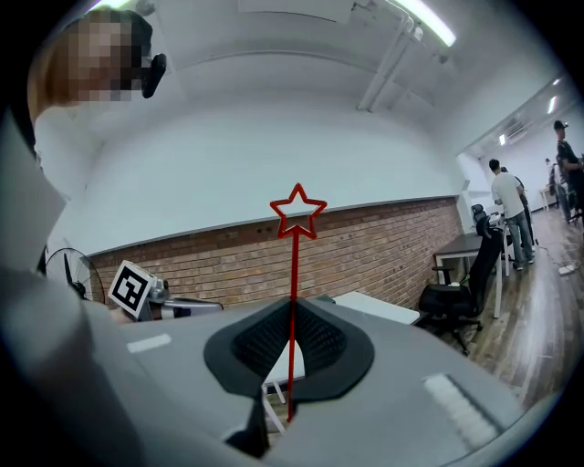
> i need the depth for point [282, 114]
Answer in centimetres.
114.9
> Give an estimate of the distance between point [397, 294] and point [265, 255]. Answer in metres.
1.277
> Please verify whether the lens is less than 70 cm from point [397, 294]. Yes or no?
no
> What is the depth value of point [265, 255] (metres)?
1.000
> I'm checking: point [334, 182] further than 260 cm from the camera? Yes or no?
no
